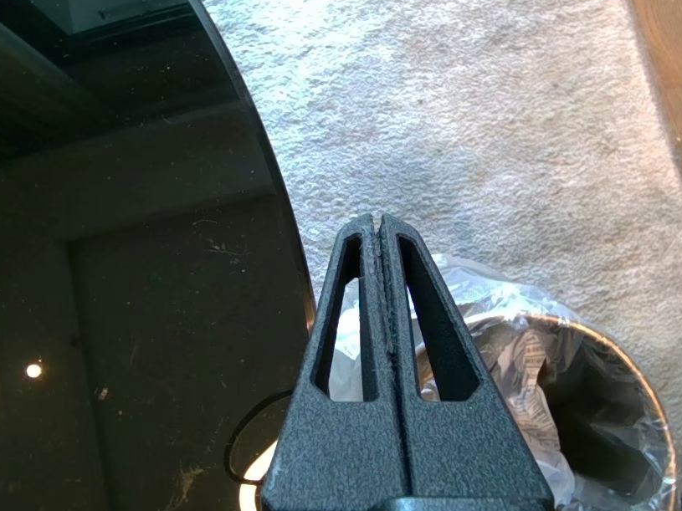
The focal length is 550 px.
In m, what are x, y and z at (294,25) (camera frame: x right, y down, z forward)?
(-0.063, -0.300, 0.719)

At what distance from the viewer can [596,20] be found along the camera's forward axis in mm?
693

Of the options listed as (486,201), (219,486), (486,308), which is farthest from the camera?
(486,201)

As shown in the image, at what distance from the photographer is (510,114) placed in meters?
0.685

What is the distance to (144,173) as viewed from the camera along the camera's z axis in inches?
10.46

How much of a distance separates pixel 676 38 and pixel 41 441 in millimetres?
787

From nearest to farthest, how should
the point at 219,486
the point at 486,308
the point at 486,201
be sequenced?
the point at 219,486 < the point at 486,308 < the point at 486,201

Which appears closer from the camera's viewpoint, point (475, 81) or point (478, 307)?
point (478, 307)

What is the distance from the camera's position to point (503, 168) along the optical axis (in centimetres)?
67.6

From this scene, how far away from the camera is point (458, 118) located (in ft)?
2.260

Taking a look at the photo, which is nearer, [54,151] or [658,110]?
[54,151]

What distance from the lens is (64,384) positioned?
0.849ft

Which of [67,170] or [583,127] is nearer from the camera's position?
[67,170]

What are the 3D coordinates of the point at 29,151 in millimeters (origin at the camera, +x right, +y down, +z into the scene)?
(-158, -52, 274)

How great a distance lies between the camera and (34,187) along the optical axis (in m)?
0.271

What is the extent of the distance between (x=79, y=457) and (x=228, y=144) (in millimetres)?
164

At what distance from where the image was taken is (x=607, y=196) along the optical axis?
2.176ft

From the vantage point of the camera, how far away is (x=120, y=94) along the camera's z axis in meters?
0.271

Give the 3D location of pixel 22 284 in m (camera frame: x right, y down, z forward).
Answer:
(-0.158, 0.015, 0.267)

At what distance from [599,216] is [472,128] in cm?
18.5

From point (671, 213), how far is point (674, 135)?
97 millimetres

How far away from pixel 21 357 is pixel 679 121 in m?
0.729

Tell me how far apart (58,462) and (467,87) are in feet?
2.004
